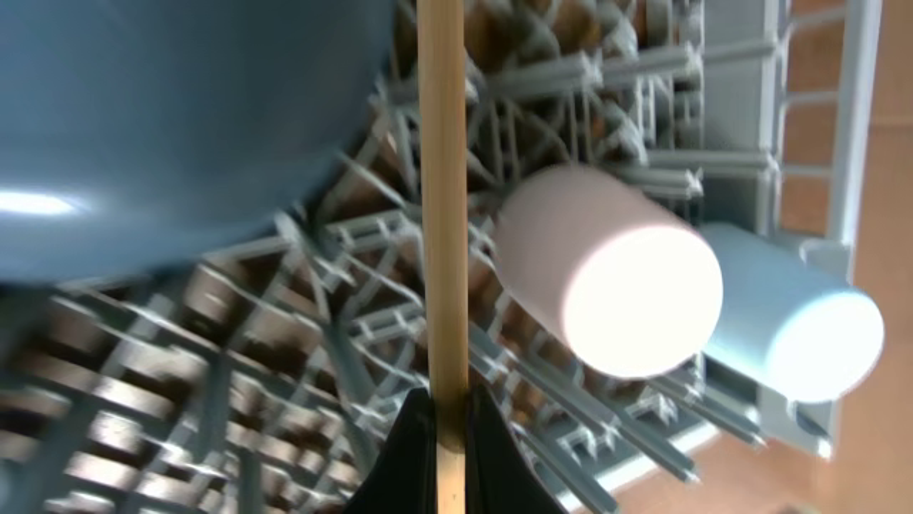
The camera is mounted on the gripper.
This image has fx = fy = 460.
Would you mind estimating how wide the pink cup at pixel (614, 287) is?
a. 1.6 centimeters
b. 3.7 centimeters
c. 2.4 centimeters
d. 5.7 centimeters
d
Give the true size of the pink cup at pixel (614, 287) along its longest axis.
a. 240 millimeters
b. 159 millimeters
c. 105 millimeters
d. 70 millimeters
c
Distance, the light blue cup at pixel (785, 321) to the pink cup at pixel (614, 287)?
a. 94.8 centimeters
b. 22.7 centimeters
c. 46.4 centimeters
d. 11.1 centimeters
d
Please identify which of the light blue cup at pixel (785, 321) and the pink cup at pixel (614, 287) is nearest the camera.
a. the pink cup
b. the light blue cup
a
